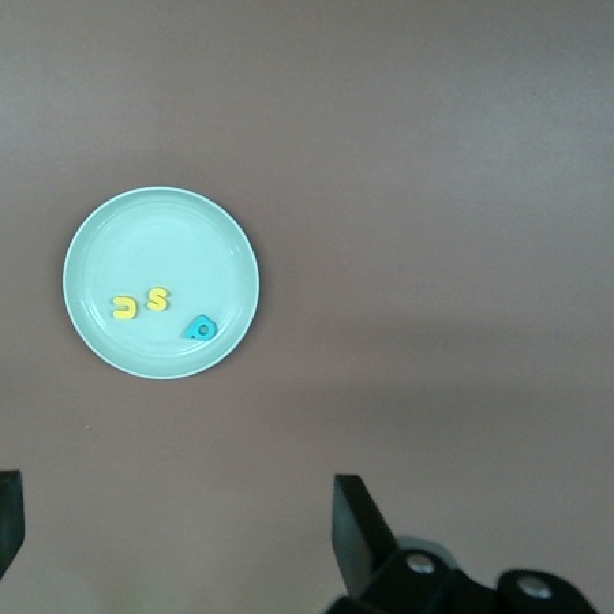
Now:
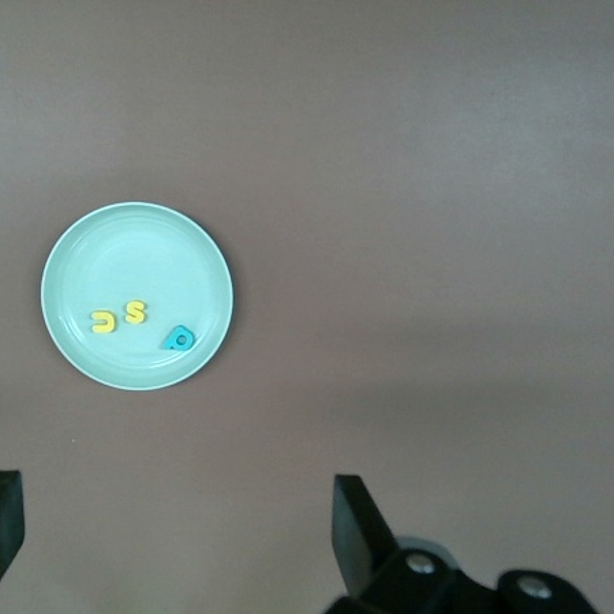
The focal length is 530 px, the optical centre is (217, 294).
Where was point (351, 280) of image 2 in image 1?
[379, 277]
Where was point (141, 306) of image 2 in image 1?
[164, 293]
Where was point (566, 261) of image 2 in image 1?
[598, 267]
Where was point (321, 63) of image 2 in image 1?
[362, 53]
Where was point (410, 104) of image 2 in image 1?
[449, 99]
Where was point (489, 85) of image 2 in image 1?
[531, 84]
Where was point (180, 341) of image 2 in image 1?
[202, 331]
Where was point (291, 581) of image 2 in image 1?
[299, 577]
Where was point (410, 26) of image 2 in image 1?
[455, 19]
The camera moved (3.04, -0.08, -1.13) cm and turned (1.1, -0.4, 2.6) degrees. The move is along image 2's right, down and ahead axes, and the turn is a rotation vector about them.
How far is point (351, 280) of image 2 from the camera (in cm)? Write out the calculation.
Same point in image 1: (379, 277)
Lens distortion: small
Without the rotation = (379, 277) rotated by (-1.1, 0.4, -2.6) degrees = (382, 280)
Disparity in x = 382 - 351 = 31 px
Pixels from centre = 382 - 217 = 165 px
Depth = (focal length · move right - pixels from centre · move ahead) / disparity = (530 · 3.04 - 165 · (-1.13)) / 31 = (1611.2 - (-186.45)) / 31 = 1797.65 / 31 = 58.0 cm
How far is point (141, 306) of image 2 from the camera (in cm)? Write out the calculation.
Same point in image 1: (164, 293)
Lens distortion: small
Without the rotation = (164, 293) rotated by (-1.1, 0.4, -2.6) degrees = (168, 305)
Disparity in x = 168 - 141 = 27 px
Pixels from centre = 168 - 217 = -49 px
Depth = (focal length · move right - pixels from centre · move ahead) / disparity = (530 · 3.04 - (-49) · (-1.13)) / 27 = (1611.2 - 55.37) / 27 = 1555.83 / 27 = 57.6 cm
